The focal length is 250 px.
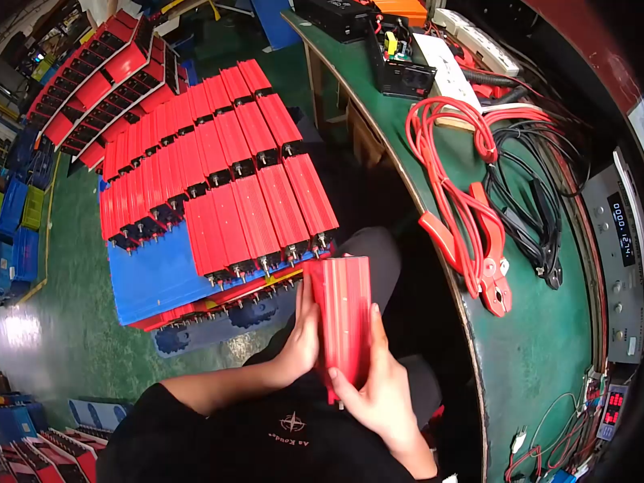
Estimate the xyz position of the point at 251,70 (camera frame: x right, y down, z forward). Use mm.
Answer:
(-215, -566, 648)

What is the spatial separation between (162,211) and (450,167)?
2.336 ft

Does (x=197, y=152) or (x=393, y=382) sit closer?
(x=393, y=382)

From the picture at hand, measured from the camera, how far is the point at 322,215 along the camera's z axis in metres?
0.539

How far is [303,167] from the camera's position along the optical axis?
1.868 feet

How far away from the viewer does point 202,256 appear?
525mm

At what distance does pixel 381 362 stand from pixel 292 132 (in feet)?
1.797

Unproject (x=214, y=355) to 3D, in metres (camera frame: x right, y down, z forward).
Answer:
(-0.497, 0.542, 1.008)

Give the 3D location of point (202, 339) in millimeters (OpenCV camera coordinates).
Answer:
(-533, 451, 968)

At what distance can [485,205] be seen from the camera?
0.325m

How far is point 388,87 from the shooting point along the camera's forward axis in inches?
15.68

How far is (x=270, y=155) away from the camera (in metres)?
0.614

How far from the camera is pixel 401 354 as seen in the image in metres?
1.010

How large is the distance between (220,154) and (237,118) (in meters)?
0.123

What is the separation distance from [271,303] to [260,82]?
886 millimetres

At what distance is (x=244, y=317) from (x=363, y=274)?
807 mm

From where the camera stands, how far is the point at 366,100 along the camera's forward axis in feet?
1.362

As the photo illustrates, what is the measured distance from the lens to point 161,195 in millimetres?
568

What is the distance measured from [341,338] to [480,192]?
1.008 ft
